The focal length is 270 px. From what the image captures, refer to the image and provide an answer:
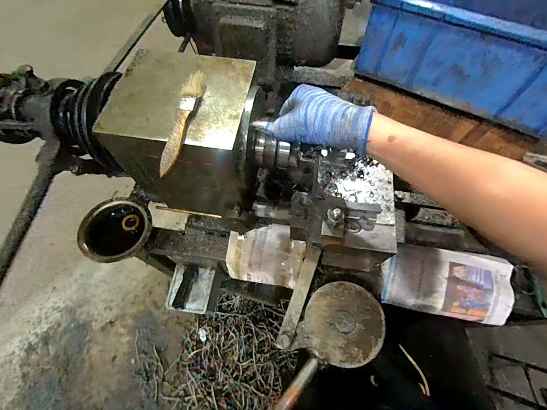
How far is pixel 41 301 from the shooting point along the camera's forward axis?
128.5cm

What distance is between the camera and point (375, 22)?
1.485ft

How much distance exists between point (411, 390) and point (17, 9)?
1.705 metres

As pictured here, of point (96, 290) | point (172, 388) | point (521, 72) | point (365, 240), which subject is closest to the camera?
point (365, 240)

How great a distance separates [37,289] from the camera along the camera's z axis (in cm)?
128.0

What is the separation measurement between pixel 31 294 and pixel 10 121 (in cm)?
124.7

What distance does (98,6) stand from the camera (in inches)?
49.74

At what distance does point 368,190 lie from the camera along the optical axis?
0.393m

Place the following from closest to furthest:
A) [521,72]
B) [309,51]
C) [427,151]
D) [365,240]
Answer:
[427,151]
[365,240]
[521,72]
[309,51]

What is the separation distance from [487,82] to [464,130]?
10.3 centimetres

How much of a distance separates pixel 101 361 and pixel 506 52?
5.139ft

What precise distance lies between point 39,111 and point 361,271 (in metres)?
0.518

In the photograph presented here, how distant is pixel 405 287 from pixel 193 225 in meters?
0.444

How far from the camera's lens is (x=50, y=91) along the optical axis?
0.366 m

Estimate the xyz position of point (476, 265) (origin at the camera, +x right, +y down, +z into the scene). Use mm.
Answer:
(388, 117, 513)

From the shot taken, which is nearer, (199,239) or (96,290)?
(199,239)

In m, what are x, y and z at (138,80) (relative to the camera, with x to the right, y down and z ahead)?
(-0.180, -0.165, 0.356)

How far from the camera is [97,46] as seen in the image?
4.192 ft

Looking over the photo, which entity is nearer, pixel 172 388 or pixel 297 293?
pixel 297 293

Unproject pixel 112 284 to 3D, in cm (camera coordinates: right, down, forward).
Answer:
(-75.8, 37.6, 126.0)

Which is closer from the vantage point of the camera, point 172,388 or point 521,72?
point 521,72

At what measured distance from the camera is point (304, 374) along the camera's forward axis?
1.077 feet

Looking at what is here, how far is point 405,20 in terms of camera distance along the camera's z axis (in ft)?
1.409
